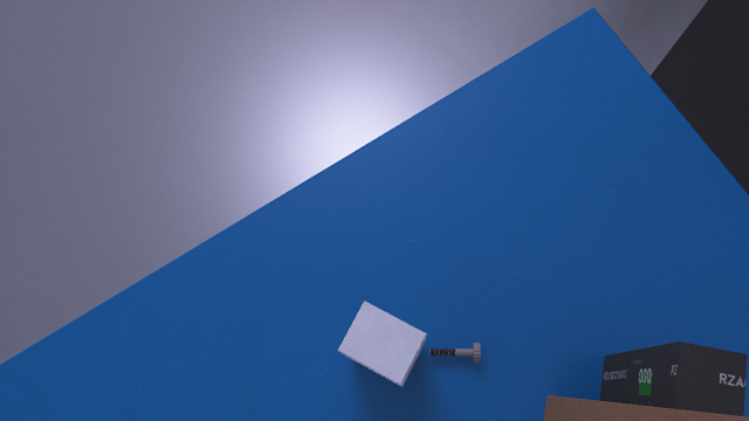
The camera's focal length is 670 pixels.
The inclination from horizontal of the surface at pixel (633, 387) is 90°.
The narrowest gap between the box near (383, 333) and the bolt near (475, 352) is 0.2 inches.
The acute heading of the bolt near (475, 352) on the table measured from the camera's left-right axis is 1°.
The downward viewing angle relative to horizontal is 75°.
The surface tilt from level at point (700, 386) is 0°.
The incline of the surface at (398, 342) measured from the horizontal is 0°.
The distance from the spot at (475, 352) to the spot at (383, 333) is 4.5 inches.
